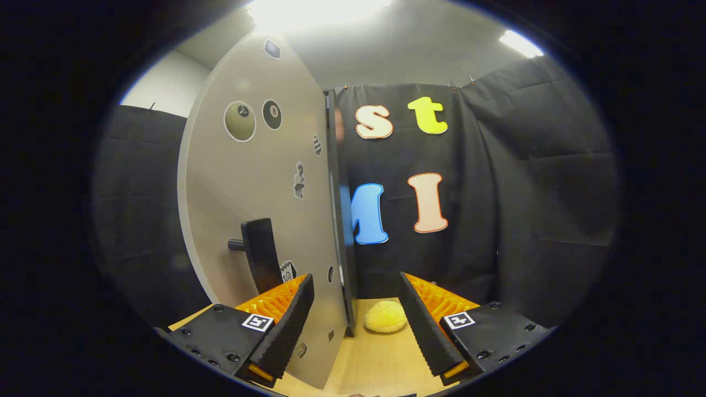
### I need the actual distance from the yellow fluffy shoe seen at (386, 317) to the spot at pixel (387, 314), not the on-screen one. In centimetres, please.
roughly 1.3 cm

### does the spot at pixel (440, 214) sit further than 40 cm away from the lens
Yep.

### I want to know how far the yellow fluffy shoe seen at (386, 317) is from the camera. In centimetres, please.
I'd say 52.9 cm.

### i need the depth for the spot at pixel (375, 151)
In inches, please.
31.6 in, roughly.

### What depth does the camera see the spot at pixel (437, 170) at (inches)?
Looks like 30.4 in.

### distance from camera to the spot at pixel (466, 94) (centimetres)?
Looks like 67.0 cm.

